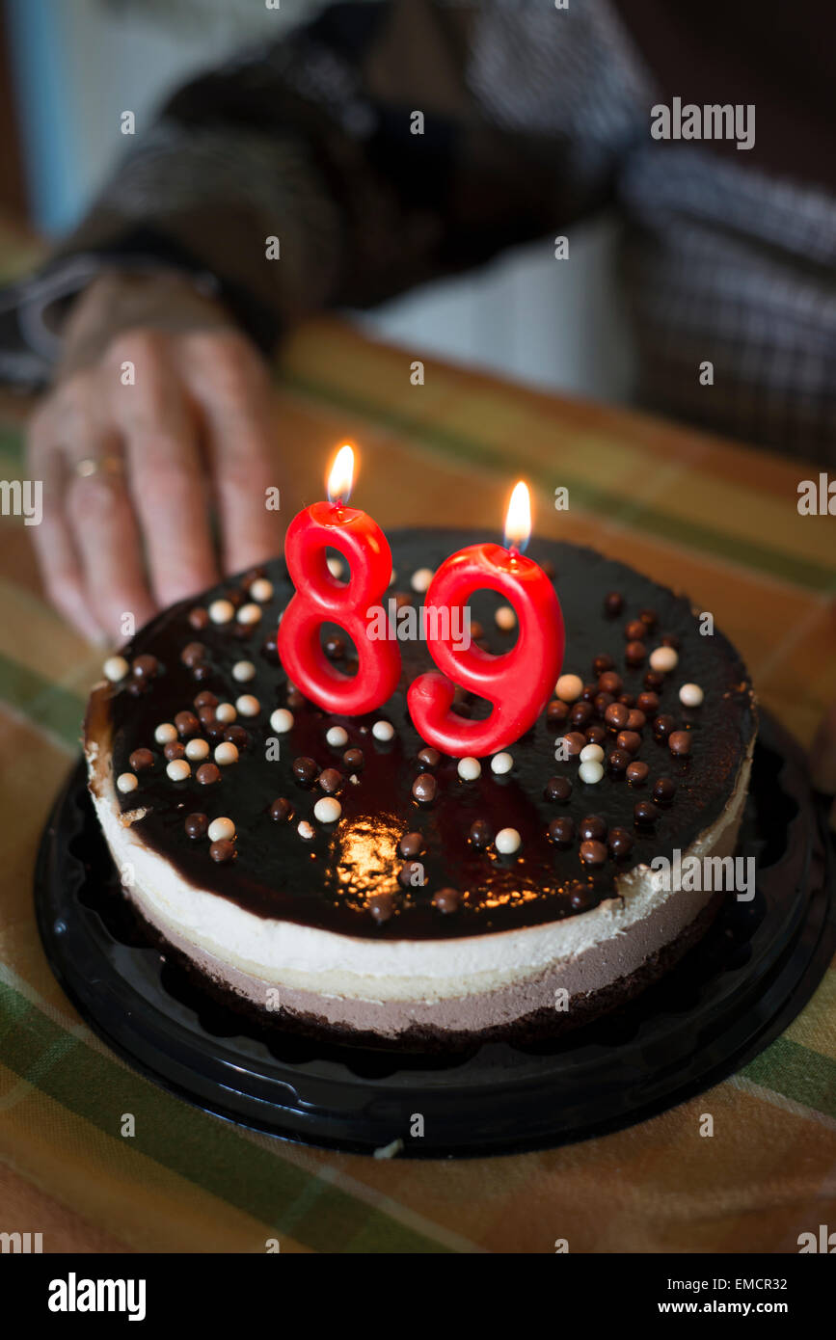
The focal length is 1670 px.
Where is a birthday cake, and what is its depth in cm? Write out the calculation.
Position in the image: (422, 824)
Endpoints: (100, 818), (743, 797)
Span in pixels = sqrt((743 - 100)^2 + (818 - 797)^2) = 643 px
Physical span ≈ 19.1 cm
Distance from the camera = focal length * physical span / span in pixels = 1670 * 19.1 / 643 = 49.6 cm
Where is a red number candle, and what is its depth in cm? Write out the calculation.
Position in the image: (485, 669)
Endpoints: (464, 755), (525, 487)
Span in pixels = sqrt((525 - 464)^2 + (755 - 487)^2) = 275 px
Physical span ≈ 8.0 cm
Distance from the camera = focal length * physical span / span in pixels = 1670 * 8.0 / 275 = 48.6 cm
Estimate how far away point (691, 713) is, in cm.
52.3
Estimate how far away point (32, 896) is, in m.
0.54
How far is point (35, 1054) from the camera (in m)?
0.49
